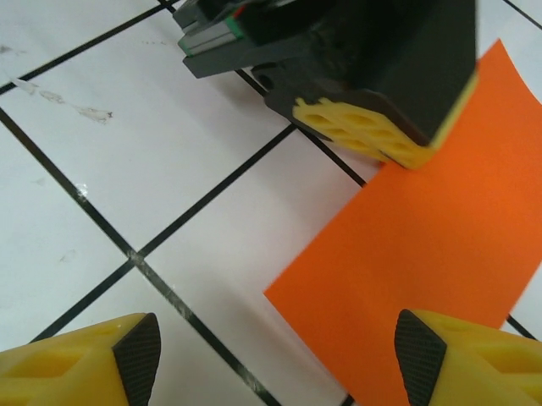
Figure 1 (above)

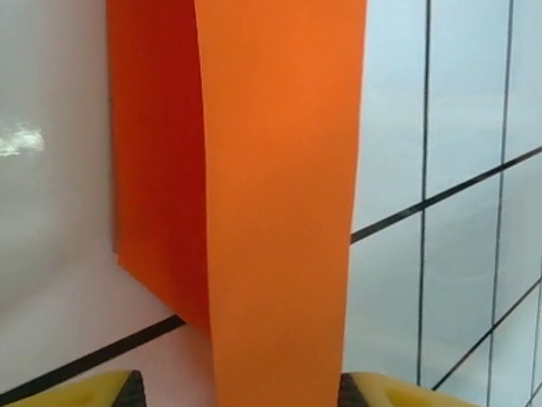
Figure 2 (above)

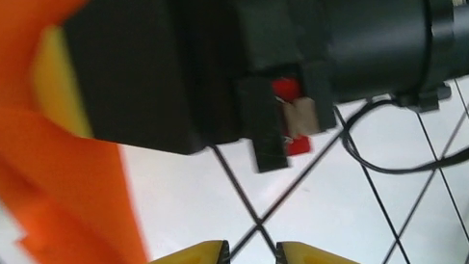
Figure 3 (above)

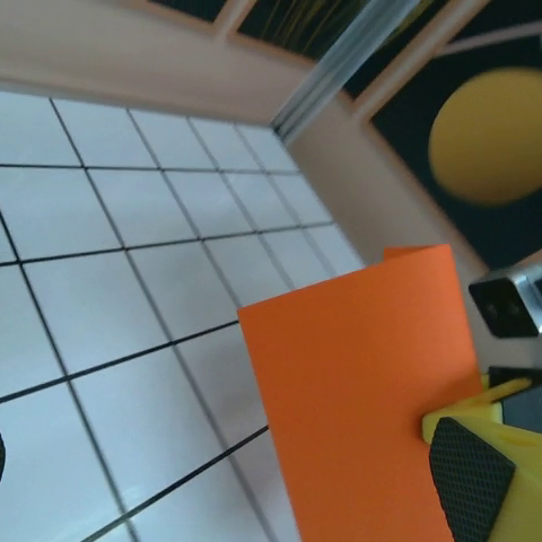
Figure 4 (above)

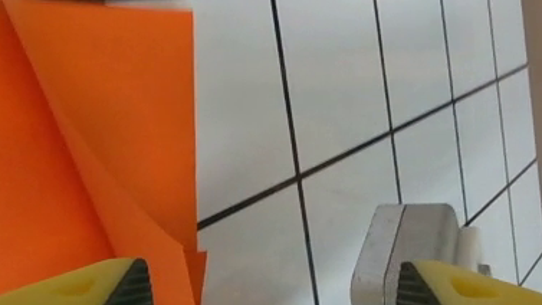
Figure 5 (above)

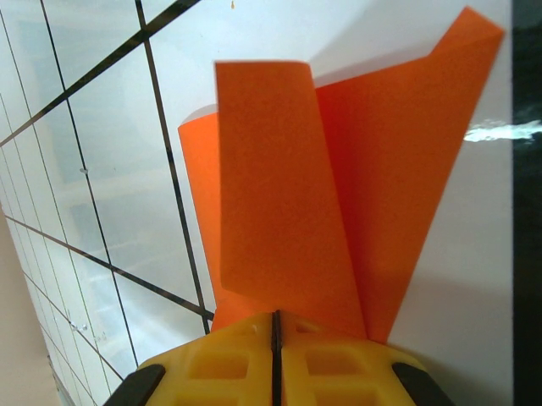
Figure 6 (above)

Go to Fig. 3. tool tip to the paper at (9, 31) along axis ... 69 mm
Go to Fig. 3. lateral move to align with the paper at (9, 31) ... Left by 90 mm
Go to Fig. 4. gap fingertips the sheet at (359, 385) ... 188 mm
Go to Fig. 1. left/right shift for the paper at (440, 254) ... Right by 77 mm
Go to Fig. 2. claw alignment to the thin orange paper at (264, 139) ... Right by 6 mm and up by 23 mm
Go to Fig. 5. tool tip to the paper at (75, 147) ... 123 mm
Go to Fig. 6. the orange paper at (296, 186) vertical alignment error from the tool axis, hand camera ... Up by 45 mm
